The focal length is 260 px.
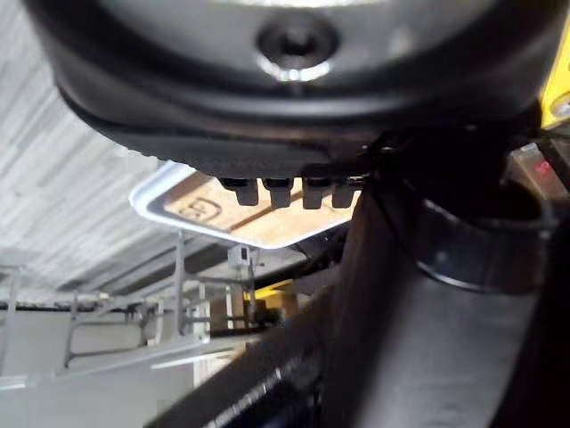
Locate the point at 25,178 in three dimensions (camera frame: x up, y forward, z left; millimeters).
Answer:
(212, 1131, 1178)

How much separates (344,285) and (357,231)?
0.015 m

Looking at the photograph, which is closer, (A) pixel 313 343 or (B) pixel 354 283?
(B) pixel 354 283

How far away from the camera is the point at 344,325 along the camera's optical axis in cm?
6.5

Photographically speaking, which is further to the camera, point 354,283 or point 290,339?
point 290,339

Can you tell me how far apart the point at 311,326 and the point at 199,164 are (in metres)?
0.071

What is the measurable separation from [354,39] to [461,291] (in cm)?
4.5

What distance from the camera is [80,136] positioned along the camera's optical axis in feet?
3.220

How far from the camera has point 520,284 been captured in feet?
0.143

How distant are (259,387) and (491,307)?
8.3 centimetres

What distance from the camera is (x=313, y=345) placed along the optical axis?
0.096 m

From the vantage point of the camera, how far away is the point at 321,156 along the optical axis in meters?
0.065

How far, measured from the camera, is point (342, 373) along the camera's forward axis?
66mm

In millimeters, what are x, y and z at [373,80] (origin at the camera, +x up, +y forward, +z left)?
(25, 45, -13)

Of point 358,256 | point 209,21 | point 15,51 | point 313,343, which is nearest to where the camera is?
point 209,21

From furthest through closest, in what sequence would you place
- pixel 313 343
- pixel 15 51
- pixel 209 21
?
1. pixel 15 51
2. pixel 313 343
3. pixel 209 21

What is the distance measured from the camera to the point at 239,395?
100 millimetres

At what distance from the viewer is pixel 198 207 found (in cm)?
49.8

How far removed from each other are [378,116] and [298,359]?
84 millimetres

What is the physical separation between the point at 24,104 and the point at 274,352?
1.198 meters

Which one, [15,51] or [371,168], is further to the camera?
[15,51]

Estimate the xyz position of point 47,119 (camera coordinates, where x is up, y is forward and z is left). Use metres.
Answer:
(0.368, 0.885, 0.845)

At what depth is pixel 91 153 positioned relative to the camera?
1.072m
